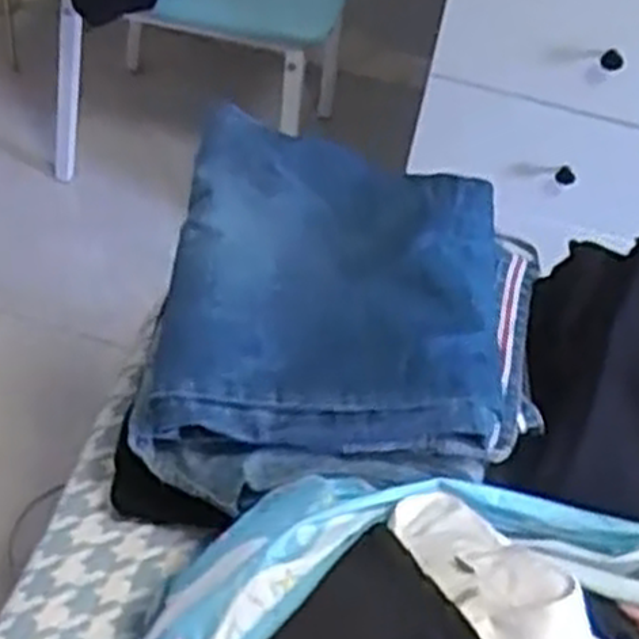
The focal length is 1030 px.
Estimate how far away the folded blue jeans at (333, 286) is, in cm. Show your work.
Edge pixels: (126, 427), (540, 427)
Actual size ≈ 31.4 cm
Size in pixels = 540 − 126 = 414 px
Distance = focal length × actual size / size in pixels = 1030 × 31.4 / 414 = 78.1 cm
